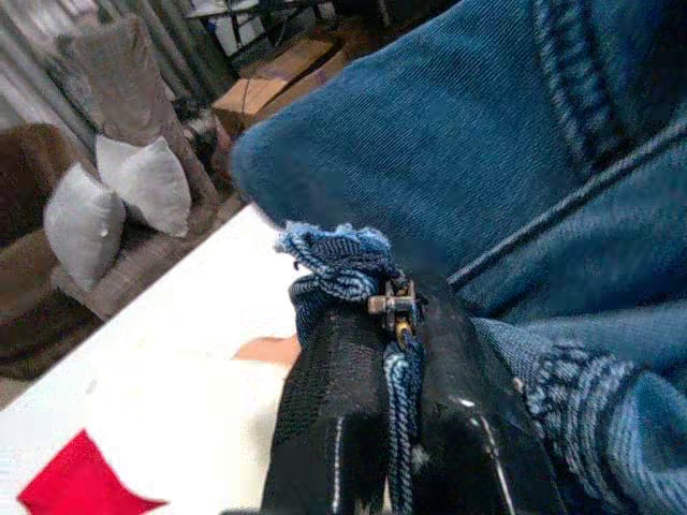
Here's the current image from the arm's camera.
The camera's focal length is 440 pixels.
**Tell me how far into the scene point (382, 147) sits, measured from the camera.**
Roughly 114 millimetres

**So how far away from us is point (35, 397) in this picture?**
Roughly 462 millimetres

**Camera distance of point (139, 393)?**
Roughly 336 millimetres

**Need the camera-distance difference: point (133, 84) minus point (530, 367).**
Roughly 905 millimetres

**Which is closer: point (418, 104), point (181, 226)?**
Point (418, 104)

